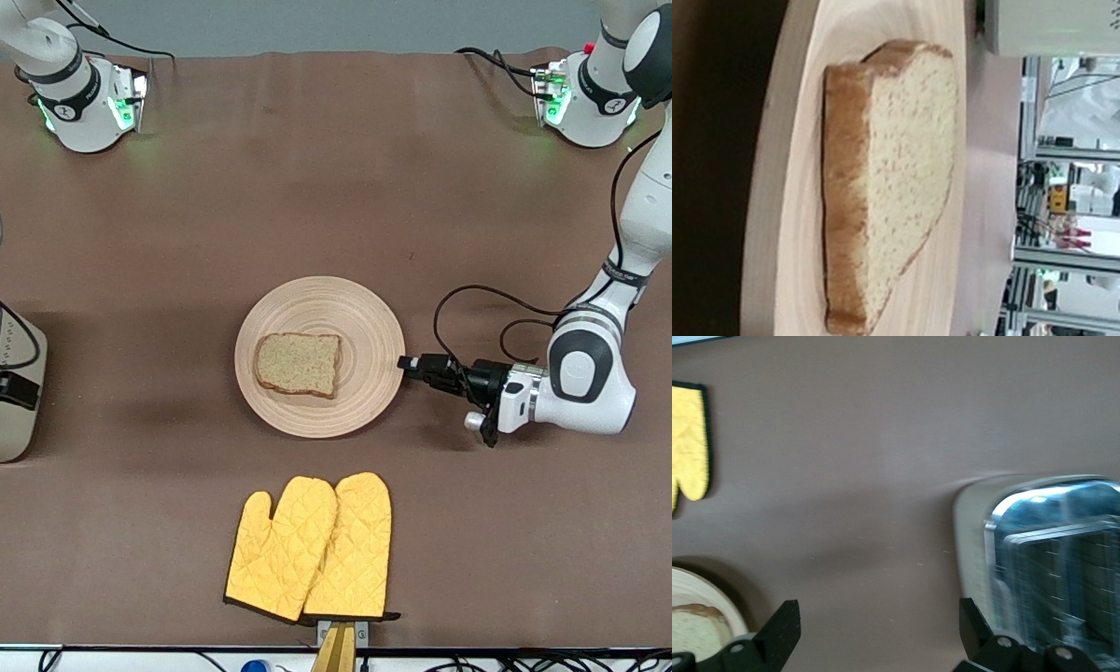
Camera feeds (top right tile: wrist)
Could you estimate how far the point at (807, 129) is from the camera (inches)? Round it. 8
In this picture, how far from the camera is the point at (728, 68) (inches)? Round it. 8
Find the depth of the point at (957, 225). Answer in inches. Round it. 17
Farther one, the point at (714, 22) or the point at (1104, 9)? point at (1104, 9)
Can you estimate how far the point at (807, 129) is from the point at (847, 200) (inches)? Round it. 1
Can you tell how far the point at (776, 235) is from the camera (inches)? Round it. 6
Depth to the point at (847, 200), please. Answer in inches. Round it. 9
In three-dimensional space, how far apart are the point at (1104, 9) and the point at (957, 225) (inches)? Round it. 15
